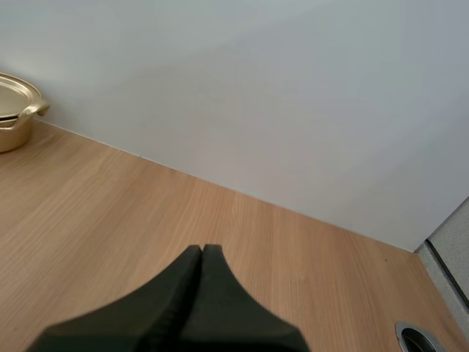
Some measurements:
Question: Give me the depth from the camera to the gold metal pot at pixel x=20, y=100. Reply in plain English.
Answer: I'd say 0.454 m.

